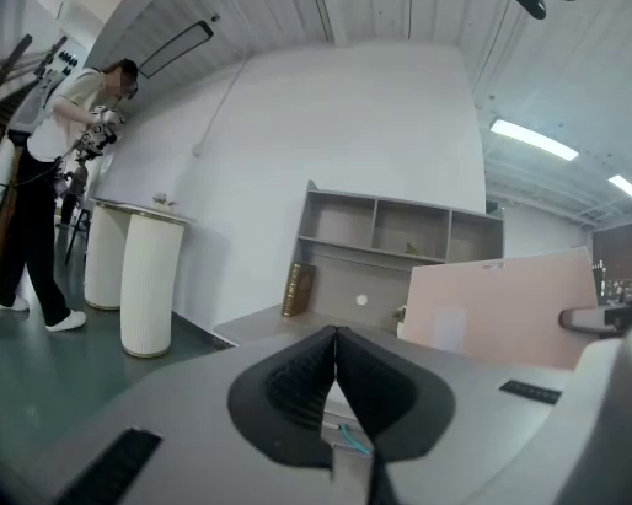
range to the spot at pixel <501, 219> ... 22 inches
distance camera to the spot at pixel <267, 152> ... 42 inches
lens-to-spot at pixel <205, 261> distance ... 44 inches
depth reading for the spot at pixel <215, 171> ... 46 inches
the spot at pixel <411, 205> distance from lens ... 27 inches
